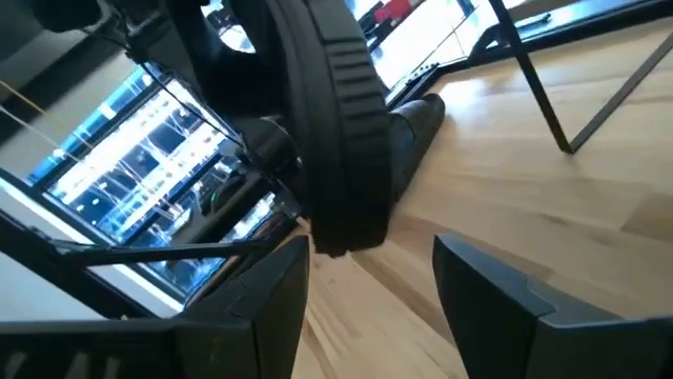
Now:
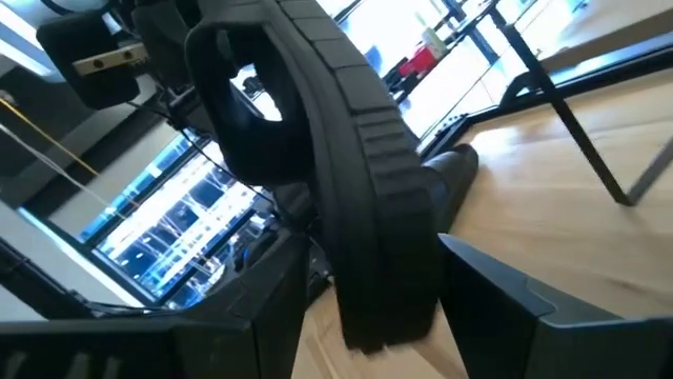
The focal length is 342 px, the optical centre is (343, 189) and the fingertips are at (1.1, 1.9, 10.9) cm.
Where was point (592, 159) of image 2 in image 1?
[545, 110]
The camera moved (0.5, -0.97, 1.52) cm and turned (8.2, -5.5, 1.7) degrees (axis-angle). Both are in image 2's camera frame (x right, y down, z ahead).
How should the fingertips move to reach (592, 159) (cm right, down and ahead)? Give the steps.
Same point in image 1: (545, 110)
Lens distortion: small
Without the rotation = (545, 110) rotated by (-8.2, 5.5, -1.7) degrees = (584, 150)
Disparity in y = 150 - 159 = -9 px, too small to triangulate
Estimated depth ≈ 26.0 cm
Right of the camera ≈ 19.1 cm
Down from the camera ≈ -2.3 cm
From the fingertips = (right, down, depth) - fingertips = (19.1, -2.3, 26.0) - (1.1, 1.9, 10.9) = (18.0, -4.2, 15.1) cm
Is that point where the fingertips would close? no
